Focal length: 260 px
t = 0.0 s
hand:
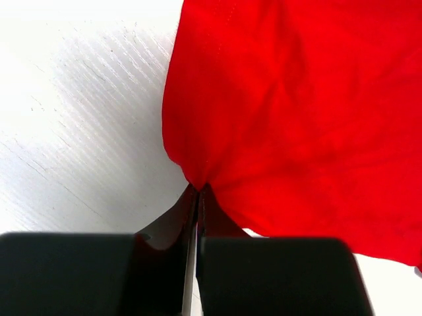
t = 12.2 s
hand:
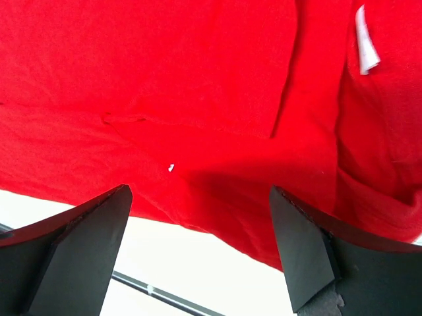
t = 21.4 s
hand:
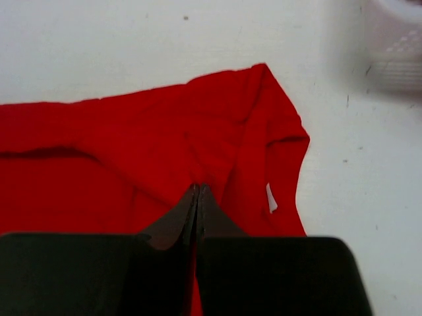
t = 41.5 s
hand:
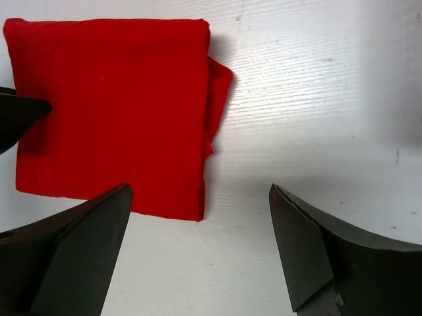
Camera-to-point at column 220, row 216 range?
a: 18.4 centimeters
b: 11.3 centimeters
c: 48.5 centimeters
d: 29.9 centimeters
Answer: d
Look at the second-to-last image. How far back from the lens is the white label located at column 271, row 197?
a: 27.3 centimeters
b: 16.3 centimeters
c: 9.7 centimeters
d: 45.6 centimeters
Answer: a
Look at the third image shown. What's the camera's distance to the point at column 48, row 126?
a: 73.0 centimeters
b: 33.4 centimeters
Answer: b
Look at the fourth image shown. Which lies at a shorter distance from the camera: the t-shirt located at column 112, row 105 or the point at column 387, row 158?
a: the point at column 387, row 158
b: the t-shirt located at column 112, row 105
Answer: a
